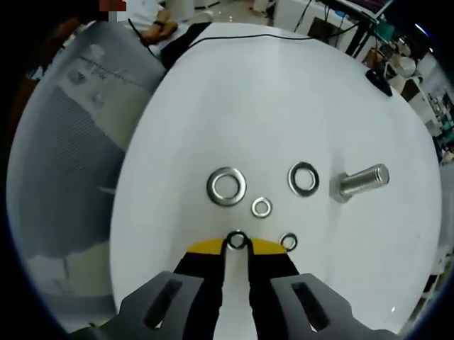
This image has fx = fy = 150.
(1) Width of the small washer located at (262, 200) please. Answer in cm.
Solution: 1.9
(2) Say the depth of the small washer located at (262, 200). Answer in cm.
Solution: 13.4
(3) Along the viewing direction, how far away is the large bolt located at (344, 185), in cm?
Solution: 11.7
